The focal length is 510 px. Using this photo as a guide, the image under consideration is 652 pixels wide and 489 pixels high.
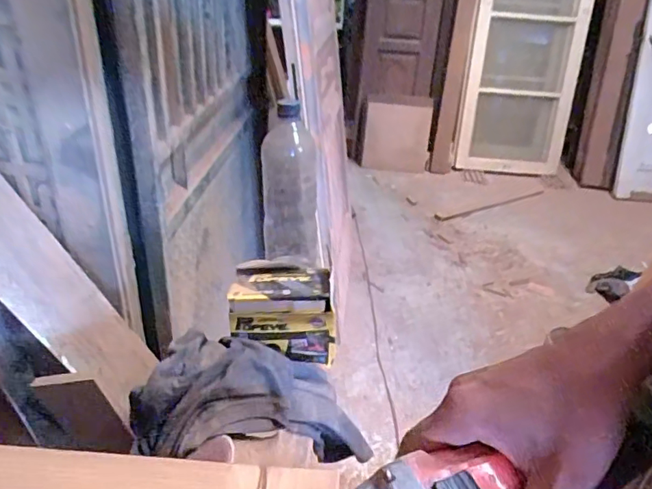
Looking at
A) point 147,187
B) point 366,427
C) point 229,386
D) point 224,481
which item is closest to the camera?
point 224,481

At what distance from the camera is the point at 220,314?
5.296 feet

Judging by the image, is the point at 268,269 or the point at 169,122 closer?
the point at 268,269

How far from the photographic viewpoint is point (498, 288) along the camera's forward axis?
272.9 centimetres

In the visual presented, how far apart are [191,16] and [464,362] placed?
5.414ft

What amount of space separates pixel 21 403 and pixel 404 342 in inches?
66.04

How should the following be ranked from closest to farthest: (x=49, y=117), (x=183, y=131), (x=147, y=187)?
(x=49, y=117), (x=147, y=187), (x=183, y=131)

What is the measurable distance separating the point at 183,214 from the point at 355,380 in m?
1.064

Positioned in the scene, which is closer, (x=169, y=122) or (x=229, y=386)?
(x=229, y=386)

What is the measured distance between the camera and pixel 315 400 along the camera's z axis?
656 mm

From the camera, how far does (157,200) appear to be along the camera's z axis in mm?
1058

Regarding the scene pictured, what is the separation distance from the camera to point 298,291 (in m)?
0.673

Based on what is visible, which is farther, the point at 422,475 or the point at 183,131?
the point at 183,131

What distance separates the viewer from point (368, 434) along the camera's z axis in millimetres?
1683

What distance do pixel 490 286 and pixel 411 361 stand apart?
884 millimetres

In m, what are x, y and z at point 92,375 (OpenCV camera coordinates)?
(-0.340, 0.191, 0.737)

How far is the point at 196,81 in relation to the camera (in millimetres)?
1287

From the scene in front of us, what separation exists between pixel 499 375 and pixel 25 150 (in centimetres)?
89.4

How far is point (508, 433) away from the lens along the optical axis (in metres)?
0.268

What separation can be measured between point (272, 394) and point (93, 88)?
23.50 inches

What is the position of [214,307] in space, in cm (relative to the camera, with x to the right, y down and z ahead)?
(-34.9, 19.9, 158.8)

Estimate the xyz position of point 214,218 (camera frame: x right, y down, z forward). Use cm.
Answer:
(-33.3, -7.7, 151.5)

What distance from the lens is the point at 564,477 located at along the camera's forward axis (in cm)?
24.8
